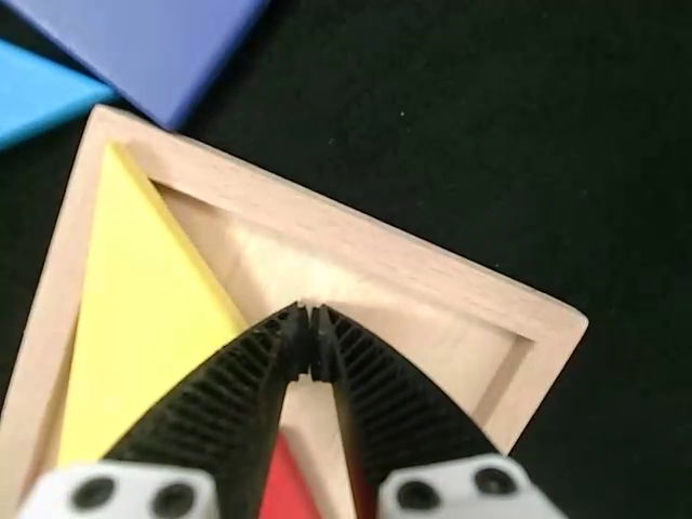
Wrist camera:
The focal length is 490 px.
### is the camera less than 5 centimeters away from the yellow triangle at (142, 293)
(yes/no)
no

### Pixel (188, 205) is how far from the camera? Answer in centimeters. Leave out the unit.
12

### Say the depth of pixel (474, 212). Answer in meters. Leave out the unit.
0.12

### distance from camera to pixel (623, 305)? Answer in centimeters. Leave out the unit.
13

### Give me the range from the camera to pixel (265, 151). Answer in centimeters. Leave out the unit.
12

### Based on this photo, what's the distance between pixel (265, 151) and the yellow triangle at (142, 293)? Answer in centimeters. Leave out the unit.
4

